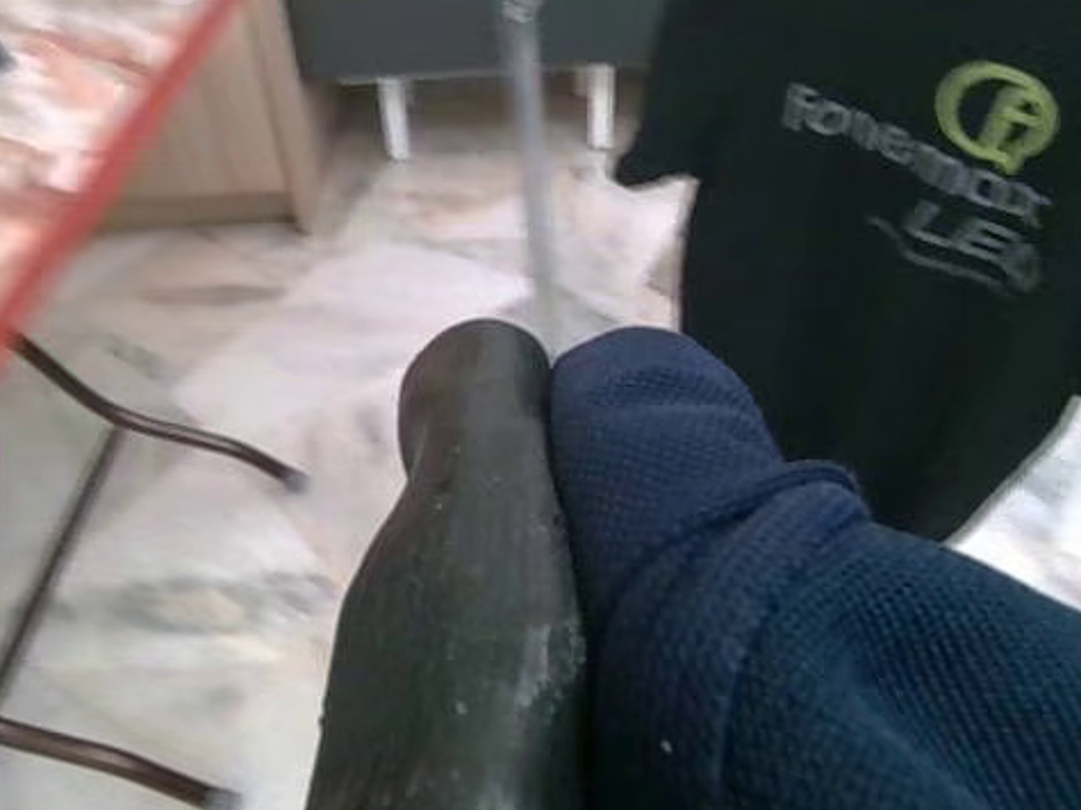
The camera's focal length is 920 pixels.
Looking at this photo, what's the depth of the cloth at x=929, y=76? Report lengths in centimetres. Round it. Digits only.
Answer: 58
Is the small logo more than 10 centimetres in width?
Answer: nope
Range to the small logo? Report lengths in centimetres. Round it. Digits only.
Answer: 55
